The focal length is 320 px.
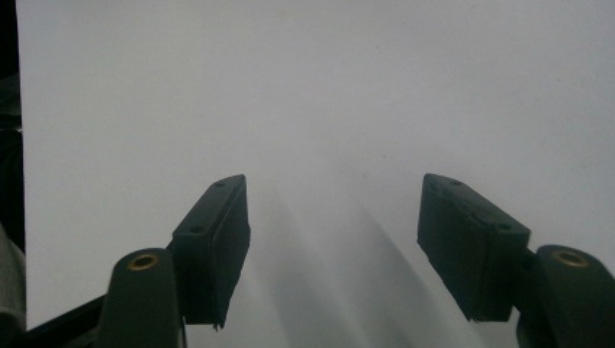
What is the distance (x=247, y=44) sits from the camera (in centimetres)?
19.3

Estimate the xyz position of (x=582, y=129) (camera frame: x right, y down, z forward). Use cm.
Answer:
(12.4, -2.0, 14.1)

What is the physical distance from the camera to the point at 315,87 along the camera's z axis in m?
0.17

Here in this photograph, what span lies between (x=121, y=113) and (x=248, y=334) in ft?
0.44

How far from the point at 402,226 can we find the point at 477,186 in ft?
0.12

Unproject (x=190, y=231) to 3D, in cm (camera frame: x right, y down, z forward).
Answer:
(-2.4, 1.2, 6.6)

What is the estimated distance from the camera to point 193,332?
0.09 m

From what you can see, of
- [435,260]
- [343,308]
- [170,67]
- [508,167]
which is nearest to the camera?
[435,260]

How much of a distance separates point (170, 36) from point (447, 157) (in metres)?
0.18

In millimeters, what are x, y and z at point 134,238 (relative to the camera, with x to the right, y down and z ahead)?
(-72, 27, 130)

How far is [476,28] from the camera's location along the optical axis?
0.18 meters

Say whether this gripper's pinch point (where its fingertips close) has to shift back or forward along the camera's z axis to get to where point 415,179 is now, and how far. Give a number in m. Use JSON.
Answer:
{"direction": "forward", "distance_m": 0.022}

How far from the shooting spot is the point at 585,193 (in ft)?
0.41

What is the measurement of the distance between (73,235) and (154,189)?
0.123ft

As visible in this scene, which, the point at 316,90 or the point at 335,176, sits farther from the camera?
the point at 316,90

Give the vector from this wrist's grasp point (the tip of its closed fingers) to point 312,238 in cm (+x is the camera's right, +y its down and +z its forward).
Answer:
(-0.7, 1.9, 1.1)

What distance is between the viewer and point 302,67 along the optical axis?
0.18 metres

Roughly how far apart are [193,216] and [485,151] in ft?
0.41

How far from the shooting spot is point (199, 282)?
65 mm

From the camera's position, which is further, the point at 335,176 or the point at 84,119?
the point at 84,119

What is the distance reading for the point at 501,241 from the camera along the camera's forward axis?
63mm

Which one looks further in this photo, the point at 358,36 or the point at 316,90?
the point at 358,36

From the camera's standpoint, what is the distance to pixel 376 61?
0.573ft

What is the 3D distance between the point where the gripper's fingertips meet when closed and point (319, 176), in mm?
27

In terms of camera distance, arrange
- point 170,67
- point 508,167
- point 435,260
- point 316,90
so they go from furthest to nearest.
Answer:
point 170,67 → point 316,90 → point 508,167 → point 435,260

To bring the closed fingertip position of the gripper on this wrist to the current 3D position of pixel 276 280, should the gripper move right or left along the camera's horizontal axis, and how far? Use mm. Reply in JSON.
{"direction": "left", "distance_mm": 20}

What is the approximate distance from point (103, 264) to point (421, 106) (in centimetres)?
15.7
